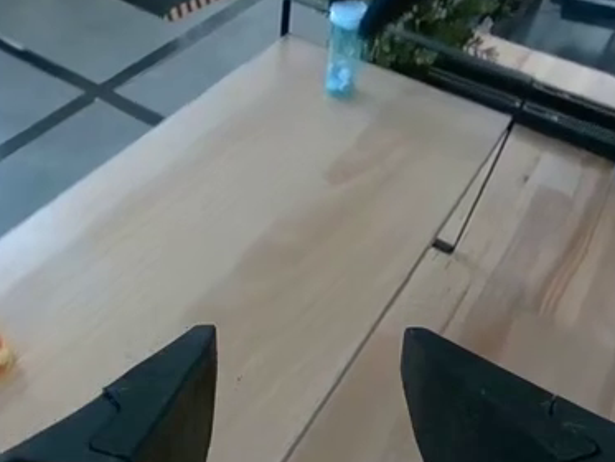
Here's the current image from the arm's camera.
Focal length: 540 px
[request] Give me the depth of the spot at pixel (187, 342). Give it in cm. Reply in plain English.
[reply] Judging by eye, the spot at pixel (187, 342) is 9.2 cm from the camera.
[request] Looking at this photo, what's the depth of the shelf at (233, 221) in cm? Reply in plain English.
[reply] The estimated depth of the shelf at (233, 221) from the camera is 30.7 cm.
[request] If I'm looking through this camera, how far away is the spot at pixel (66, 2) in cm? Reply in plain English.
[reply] The z-distance from the camera to the spot at pixel (66, 2) is 256.1 cm.
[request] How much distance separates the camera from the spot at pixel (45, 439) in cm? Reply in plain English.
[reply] Measured from the camera, the spot at pixel (45, 439) is 5.8 cm away.
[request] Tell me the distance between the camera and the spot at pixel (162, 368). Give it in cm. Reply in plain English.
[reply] In this image, the depth of the spot at pixel (162, 368) is roughly 8.1 cm.
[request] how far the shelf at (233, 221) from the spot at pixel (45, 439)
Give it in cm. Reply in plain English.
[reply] distance from the shelf at (233, 221) to the spot at pixel (45, 439) is roughly 25.1 cm
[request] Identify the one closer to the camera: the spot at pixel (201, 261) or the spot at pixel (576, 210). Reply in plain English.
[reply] Weighing the spot at pixel (201, 261) against the spot at pixel (576, 210) for camera distance, the nearer is the spot at pixel (201, 261).
